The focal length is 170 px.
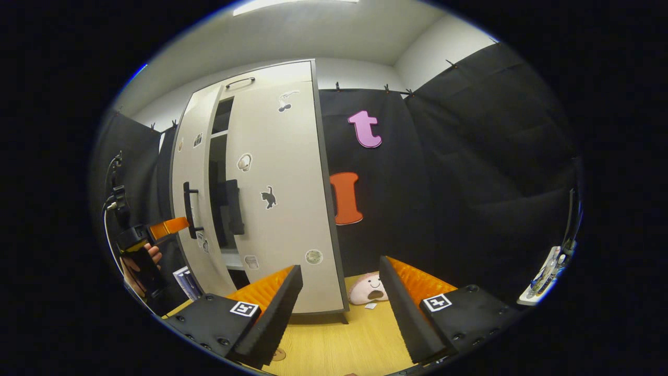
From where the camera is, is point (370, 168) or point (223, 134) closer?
point (223, 134)

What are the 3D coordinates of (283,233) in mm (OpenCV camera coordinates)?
(-124, 113, 381)

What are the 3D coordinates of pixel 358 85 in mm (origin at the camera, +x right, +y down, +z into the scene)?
(216, -1078, 1193)

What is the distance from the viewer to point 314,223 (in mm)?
393

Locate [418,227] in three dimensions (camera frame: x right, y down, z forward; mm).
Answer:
(568, 276, 1009)

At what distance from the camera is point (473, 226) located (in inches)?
28.49

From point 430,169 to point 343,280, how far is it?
0.97m

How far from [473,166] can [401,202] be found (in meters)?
0.53

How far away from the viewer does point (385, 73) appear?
4.630 feet

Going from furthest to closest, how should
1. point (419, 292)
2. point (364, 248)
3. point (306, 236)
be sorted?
point (364, 248) > point (306, 236) > point (419, 292)

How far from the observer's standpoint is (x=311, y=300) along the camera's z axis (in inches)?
15.05

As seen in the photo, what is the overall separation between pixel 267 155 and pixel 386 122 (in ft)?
2.99

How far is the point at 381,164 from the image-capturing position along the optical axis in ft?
3.22

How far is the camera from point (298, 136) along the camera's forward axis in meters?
0.40

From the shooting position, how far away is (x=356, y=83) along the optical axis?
47.69 inches

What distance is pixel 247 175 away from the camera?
37.3cm

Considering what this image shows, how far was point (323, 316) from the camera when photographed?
1.816ft

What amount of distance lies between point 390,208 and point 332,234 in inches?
27.11

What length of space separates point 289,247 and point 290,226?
0.06 m

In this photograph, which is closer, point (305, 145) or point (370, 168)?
point (305, 145)

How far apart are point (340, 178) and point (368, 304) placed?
783mm

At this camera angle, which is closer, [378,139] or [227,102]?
[227,102]

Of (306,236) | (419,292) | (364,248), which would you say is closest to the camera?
(419,292)
